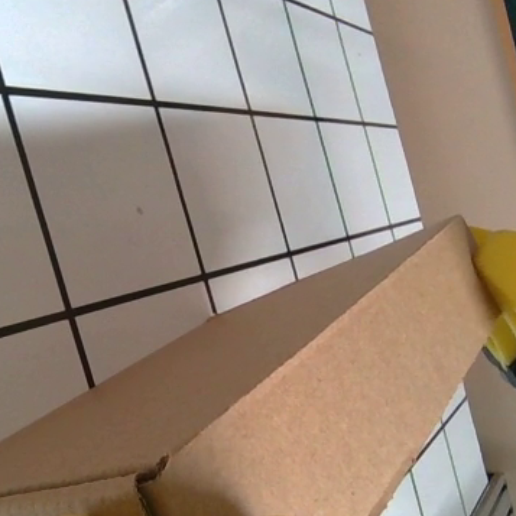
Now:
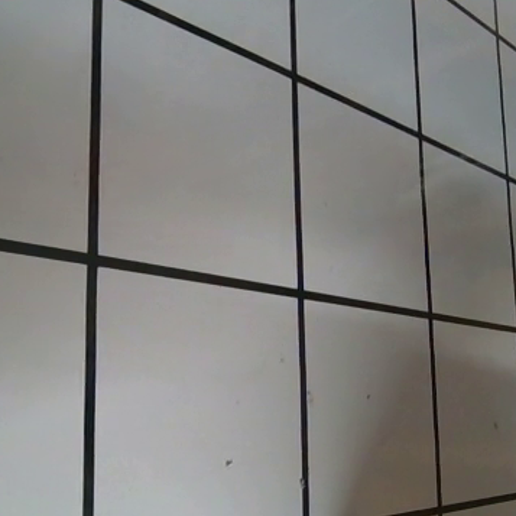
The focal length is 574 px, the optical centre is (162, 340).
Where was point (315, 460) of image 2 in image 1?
out of view
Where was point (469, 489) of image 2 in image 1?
[109, 287]
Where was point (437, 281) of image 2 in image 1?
[4, 45]
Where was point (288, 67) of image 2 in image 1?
out of view
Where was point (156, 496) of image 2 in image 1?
out of view
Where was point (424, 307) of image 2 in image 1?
out of view
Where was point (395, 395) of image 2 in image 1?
out of view
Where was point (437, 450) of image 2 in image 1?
[49, 246]
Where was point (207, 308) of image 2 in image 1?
out of view
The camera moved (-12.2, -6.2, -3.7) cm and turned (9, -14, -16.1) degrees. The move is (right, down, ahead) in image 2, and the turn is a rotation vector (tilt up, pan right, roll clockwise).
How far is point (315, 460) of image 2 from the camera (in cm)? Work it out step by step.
Same point in image 1: out of view, so can't triangulate
Depth ≈ 24.0 cm
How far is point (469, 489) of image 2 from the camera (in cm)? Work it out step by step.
Same point in image 1: (109, 287)
Lens distortion: small
Corrected for the turn = (109, 287) rotated by (-9, 14, 16.1) degrees = (253, 384)
Shift in x = 253 - 469 = -216 px
Pixels from centre = 253 - 162 = 91 px
Depth = (focal length × move right - pixels from centre × move ahead) / shift = (574 × (-12.2) - 91 × (-3.7)) / (-216) = (-7002.8 - (-336.7)) / (-216) = -6666.1 / (-216) = 30.9 cm
